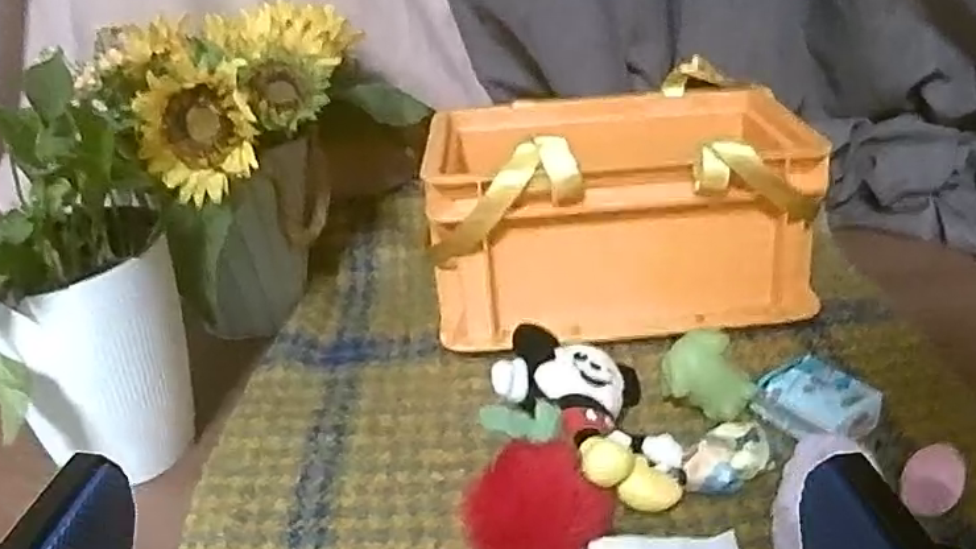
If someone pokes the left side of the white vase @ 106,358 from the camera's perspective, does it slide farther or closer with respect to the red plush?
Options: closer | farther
closer
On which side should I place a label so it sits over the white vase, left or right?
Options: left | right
left
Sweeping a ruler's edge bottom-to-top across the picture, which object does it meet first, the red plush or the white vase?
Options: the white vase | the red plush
the red plush
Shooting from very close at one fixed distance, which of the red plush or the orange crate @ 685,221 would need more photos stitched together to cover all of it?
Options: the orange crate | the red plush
the orange crate
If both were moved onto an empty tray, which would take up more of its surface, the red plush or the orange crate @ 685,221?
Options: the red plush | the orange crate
the orange crate
